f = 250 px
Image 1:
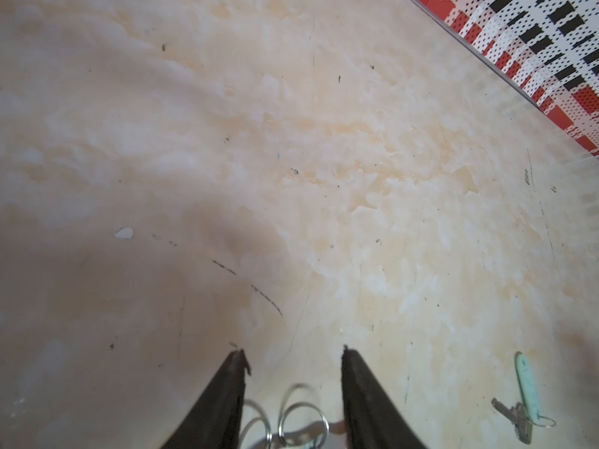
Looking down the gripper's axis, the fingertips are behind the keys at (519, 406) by 2.4 in.
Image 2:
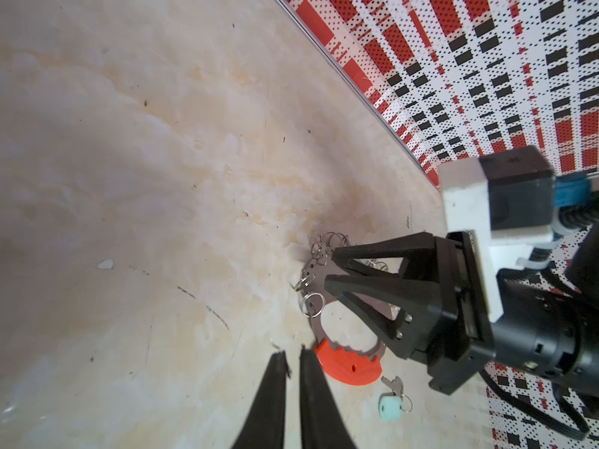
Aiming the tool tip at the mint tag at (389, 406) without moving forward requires 4.6 in right and 9.1 in down.
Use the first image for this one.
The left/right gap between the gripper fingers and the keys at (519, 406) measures 7.6 in right.
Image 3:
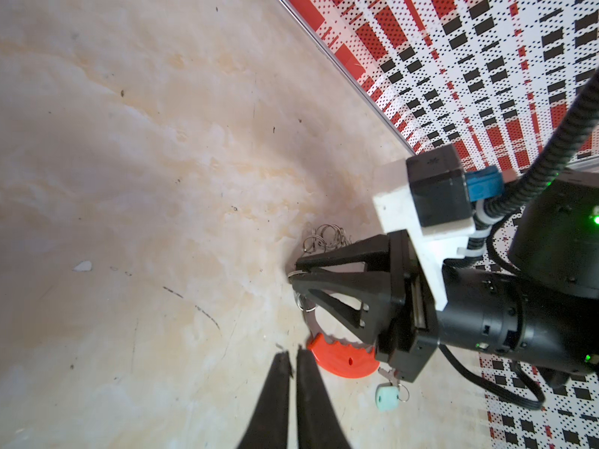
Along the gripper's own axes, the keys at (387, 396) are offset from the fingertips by 4.5 in right, 8.7 in down and 4.7 in forward.
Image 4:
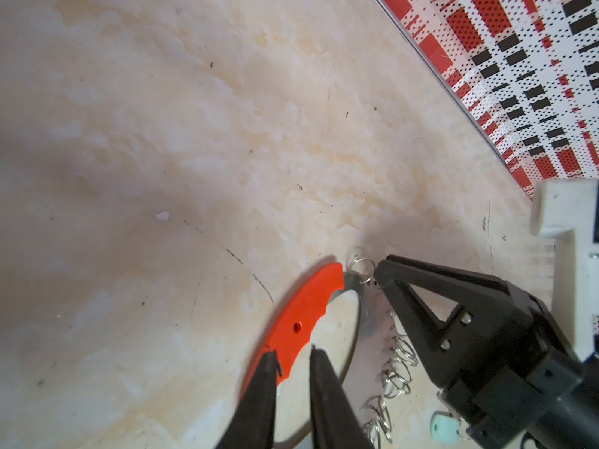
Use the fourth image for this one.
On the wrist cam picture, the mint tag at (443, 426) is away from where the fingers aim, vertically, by 8.0 in down.
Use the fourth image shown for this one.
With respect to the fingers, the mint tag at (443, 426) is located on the right.
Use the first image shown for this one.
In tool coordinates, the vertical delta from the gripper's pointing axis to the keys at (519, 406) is 5.4 in down.
